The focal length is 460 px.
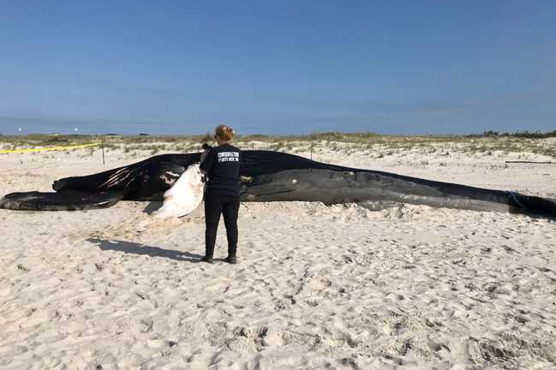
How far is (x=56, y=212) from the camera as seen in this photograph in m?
8.32

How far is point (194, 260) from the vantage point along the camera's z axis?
5489 mm

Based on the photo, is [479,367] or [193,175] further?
[193,175]

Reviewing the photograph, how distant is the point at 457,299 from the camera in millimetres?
4190

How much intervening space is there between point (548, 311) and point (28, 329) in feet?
13.9

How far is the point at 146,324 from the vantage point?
12.2 ft

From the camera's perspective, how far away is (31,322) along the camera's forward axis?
12.3ft

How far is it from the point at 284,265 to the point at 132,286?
1.66 metres

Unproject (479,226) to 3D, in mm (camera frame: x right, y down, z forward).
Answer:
(3228, 662, 7413)

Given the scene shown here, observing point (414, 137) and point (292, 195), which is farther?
point (414, 137)

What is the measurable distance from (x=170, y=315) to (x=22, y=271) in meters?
2.24

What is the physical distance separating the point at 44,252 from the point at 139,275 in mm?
1716

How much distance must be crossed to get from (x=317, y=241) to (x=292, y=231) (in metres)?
0.72

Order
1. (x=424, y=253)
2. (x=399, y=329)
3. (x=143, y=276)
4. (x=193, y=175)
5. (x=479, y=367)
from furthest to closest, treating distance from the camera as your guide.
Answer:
1. (x=193, y=175)
2. (x=424, y=253)
3. (x=143, y=276)
4. (x=399, y=329)
5. (x=479, y=367)

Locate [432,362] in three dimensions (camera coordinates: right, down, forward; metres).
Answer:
(1.03, 1.18, 3.08)

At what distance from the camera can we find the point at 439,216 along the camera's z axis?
8090mm

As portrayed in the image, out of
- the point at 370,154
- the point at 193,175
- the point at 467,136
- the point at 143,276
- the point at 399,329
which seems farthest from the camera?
the point at 467,136

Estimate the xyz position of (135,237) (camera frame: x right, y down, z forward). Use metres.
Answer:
(-2.03, 0.74, 6.60)

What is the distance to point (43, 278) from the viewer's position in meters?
4.83

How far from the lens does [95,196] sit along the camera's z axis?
8677 millimetres

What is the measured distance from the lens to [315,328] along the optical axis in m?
3.58

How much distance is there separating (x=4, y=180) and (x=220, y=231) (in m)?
7.42

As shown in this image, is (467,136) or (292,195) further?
(467,136)
